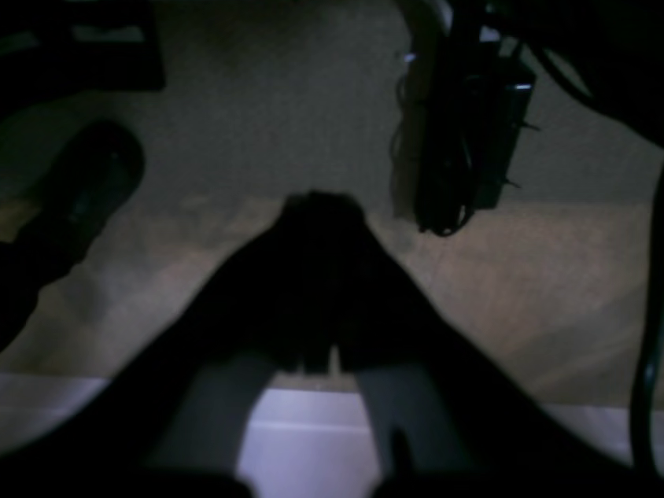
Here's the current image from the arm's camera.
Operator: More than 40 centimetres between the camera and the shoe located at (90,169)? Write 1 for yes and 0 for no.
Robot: 1
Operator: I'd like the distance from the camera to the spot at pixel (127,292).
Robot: 80.8 centimetres
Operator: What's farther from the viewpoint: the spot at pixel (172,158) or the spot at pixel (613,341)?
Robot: the spot at pixel (613,341)
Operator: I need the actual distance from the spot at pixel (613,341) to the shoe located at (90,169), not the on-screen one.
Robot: 101.4 centimetres
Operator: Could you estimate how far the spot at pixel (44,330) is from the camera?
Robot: 88.8 centimetres
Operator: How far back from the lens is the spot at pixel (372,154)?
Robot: 61.6 centimetres
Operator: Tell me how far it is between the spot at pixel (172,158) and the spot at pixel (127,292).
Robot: 32.7 centimetres
